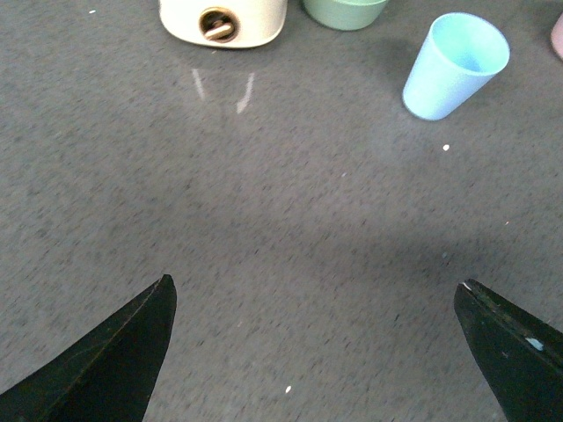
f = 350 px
* **the cup at pixel (464,50) lateral offset from jaws (cm; use signs: + is right):** 17.4
* **the cup at pixel (464,50) above/below tool axis (wrist cam) (cm; use signs: + is down):** -3.9
